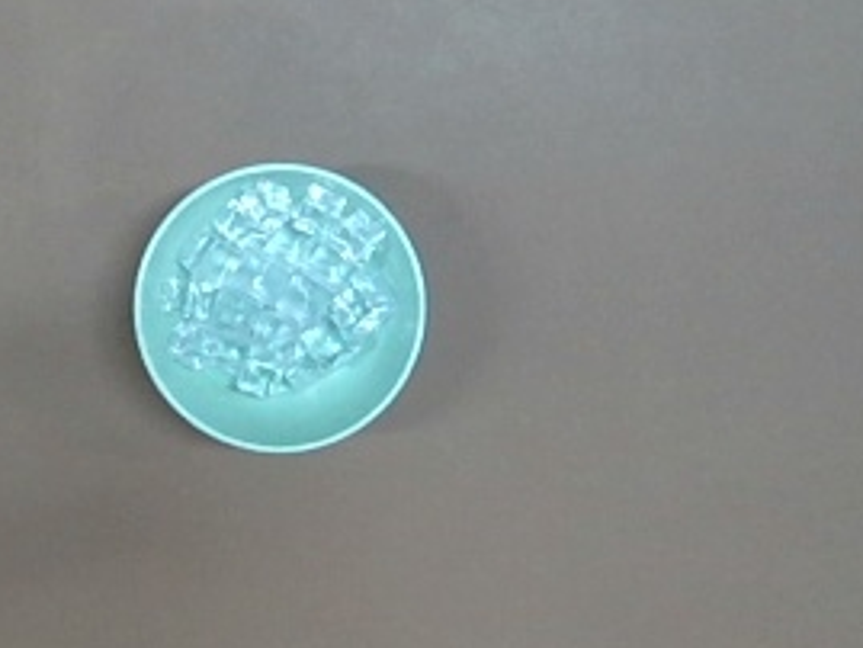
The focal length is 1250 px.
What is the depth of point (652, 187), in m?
0.616
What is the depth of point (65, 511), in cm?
64.5
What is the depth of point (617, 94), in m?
0.608
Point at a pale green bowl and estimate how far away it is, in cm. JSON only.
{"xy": [165, 370], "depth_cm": 59.2}
